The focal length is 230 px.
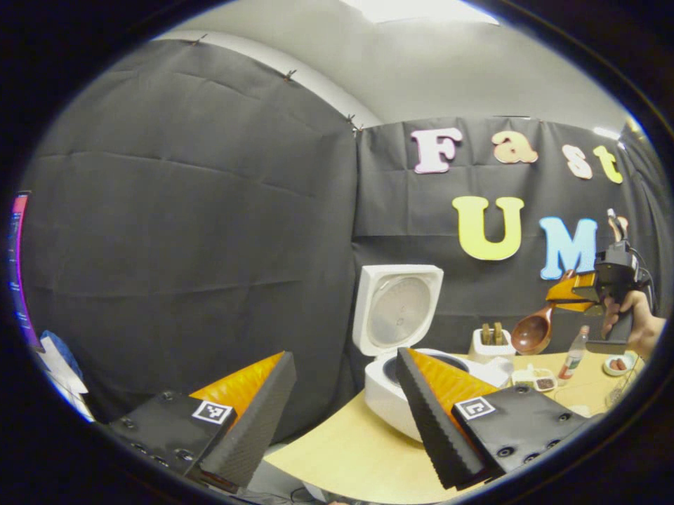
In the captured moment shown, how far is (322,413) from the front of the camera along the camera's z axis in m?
0.875

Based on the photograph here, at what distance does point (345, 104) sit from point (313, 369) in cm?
299.2

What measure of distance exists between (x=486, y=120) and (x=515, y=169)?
1.135ft

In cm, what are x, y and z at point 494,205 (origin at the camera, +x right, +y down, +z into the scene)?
(65.4, -22.5, 74.6)

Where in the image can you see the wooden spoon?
(532, 332)

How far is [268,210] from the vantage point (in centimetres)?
75.7

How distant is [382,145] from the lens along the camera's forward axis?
1100 mm

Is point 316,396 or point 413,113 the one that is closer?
point 316,396

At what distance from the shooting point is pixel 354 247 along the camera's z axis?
3.682 ft

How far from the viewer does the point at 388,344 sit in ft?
1.654

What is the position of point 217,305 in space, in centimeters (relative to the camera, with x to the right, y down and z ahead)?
(-36.4, 18.2, 59.5)

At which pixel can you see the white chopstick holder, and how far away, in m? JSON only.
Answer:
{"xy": [491, 345], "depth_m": 0.472}

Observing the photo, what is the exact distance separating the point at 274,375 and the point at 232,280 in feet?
1.995

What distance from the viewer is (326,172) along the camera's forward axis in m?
1.009

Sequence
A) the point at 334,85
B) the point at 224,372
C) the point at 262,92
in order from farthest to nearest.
the point at 334,85 → the point at 262,92 → the point at 224,372

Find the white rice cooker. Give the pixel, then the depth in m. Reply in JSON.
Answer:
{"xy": [385, 400], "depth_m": 0.372}

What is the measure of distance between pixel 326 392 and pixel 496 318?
0.884 metres

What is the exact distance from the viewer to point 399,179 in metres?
1.023

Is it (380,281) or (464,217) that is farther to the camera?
(464,217)

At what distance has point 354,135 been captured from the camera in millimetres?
1208
